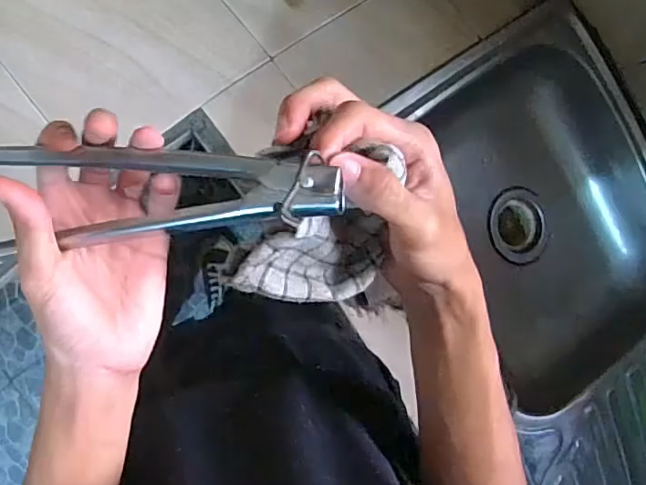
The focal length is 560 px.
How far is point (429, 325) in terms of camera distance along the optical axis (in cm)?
34.5

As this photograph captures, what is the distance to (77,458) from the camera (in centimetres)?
28.9

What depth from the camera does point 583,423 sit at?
0.731 meters

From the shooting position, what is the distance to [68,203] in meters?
0.278

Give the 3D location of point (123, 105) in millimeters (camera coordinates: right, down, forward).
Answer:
(-213, -160, 593)

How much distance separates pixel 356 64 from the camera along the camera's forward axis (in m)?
0.640

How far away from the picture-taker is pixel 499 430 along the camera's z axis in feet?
1.173

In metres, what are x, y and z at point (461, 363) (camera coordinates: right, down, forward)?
(0.089, 0.071, 0.343)

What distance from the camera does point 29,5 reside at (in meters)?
0.570

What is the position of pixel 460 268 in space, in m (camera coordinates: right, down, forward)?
(0.078, 0.012, 0.311)

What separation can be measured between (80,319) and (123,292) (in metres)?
0.031

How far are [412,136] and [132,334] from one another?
182mm

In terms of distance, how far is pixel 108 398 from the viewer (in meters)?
0.287

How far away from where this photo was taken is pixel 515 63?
74.9cm
